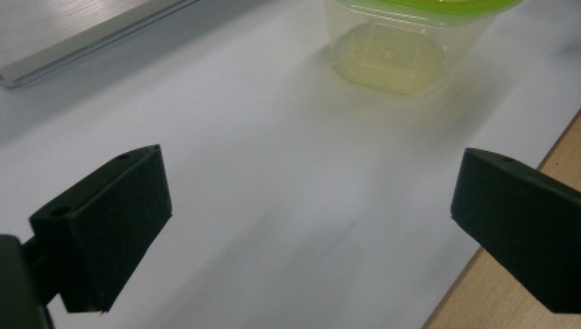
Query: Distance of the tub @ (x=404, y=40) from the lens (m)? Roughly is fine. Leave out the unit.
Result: 0.20
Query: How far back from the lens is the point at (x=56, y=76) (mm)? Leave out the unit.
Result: 191
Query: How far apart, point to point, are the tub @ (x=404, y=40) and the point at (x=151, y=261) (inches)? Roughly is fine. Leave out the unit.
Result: 8
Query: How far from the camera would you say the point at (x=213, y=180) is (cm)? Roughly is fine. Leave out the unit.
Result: 15
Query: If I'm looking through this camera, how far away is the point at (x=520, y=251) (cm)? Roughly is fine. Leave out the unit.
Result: 7
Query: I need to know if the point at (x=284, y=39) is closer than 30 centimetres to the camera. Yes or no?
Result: Yes.
